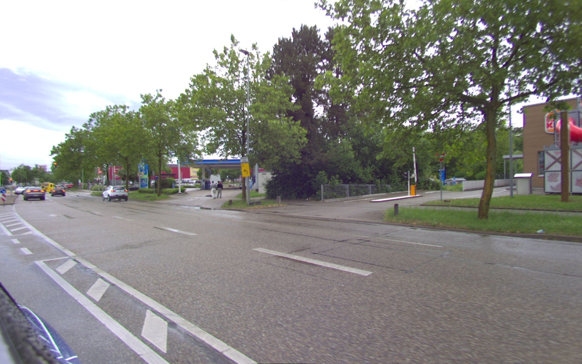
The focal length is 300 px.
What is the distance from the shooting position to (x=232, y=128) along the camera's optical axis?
1984cm

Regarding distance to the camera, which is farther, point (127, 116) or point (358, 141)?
point (127, 116)

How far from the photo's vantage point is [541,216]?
10.9 meters

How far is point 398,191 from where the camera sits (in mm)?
29160

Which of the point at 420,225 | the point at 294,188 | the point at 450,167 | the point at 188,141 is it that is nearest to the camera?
the point at 420,225

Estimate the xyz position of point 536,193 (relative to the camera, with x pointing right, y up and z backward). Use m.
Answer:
(14.37, -0.73, -17.35)

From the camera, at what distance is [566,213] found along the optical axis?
1061 cm

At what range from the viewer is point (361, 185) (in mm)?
25878

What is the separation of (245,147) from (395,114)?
11.6 m

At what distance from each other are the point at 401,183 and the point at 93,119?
47290 mm

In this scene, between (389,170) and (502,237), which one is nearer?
(502,237)

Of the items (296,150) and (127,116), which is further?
(127,116)

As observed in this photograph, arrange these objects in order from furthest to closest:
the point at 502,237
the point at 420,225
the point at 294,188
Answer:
the point at 294,188
the point at 420,225
the point at 502,237

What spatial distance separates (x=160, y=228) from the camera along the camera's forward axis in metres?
11.2

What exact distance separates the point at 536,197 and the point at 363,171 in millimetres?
12231

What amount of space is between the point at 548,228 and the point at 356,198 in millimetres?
15813

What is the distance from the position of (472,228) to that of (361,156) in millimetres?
16307

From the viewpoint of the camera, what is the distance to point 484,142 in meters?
13.4

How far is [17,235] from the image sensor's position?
32.2ft

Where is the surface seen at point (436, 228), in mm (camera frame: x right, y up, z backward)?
(5334, -1648, -10772)

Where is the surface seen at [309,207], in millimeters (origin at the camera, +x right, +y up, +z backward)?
(1500, -1651, -19534)

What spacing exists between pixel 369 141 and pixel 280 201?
1028cm

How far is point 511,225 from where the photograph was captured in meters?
9.86
